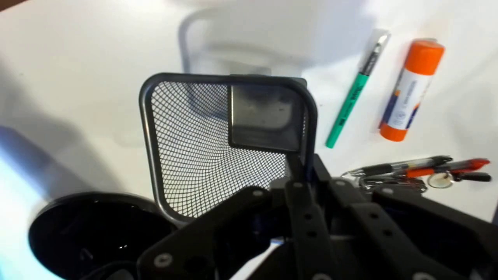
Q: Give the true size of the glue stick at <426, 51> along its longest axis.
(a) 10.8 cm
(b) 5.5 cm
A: a
